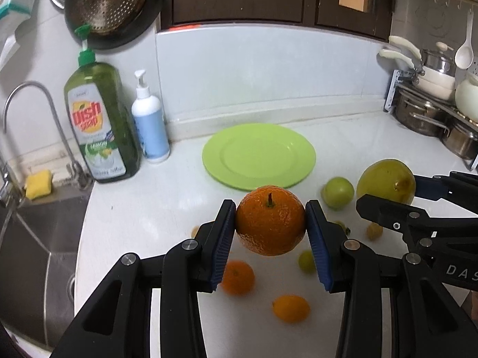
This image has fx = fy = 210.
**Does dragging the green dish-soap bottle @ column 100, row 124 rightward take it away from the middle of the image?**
no

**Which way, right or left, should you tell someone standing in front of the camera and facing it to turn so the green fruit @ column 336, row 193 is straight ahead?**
left

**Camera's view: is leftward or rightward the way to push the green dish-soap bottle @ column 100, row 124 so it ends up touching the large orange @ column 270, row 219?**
rightward

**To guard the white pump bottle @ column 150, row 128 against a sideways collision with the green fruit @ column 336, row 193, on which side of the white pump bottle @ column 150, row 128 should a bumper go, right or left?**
right

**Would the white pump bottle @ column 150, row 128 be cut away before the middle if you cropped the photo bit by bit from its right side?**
no

